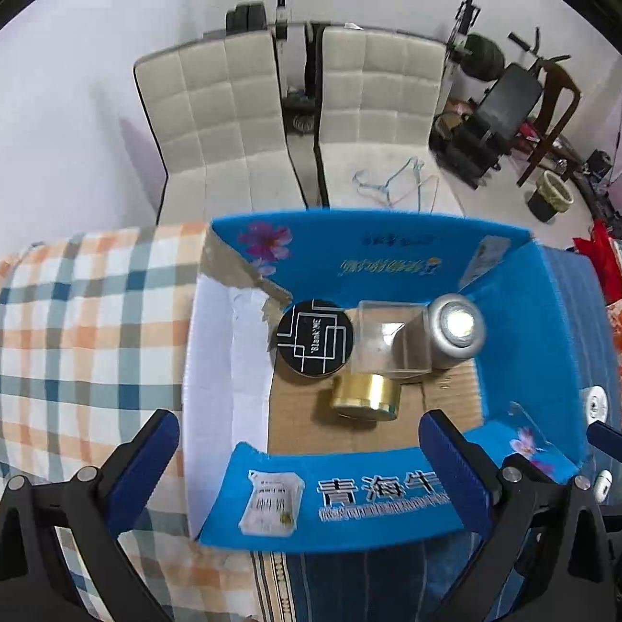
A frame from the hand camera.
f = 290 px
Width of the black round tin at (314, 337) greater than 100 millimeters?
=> No.
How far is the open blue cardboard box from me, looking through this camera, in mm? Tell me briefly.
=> Close to 275 millimeters.
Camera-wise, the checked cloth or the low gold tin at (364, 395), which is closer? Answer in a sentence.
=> The low gold tin is the nearer one.
